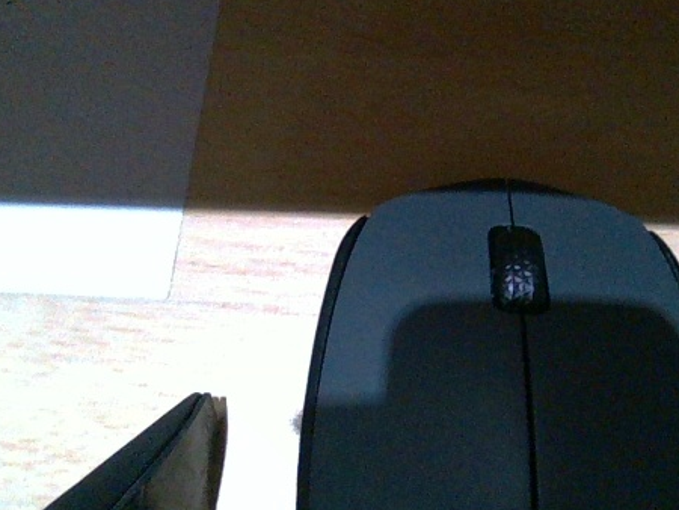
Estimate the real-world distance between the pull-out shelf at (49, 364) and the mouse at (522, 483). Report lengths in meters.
0.085 meters
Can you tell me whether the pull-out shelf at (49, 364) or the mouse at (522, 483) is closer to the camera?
the mouse
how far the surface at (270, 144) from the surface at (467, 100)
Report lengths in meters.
0.041 meters
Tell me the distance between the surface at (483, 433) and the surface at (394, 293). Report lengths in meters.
0.024 meters
